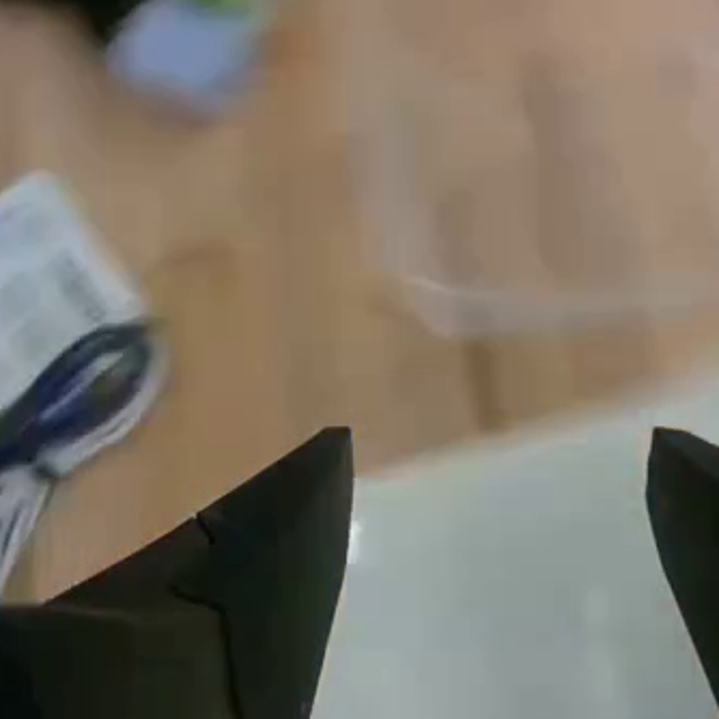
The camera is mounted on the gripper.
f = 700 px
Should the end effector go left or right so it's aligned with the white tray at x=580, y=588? Right
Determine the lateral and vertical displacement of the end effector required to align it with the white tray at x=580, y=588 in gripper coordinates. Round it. Right 0.04 m and down 0.12 m
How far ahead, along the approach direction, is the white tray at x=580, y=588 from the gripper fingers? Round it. Approximately 0.12 m
